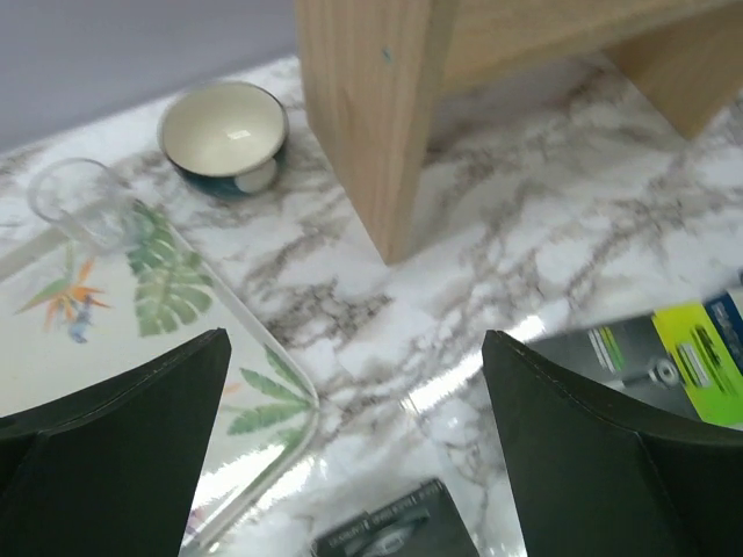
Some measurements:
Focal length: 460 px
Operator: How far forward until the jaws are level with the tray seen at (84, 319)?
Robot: I'd say 144 millimetres.
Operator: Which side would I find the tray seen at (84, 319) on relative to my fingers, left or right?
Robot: Going by the photo, left.
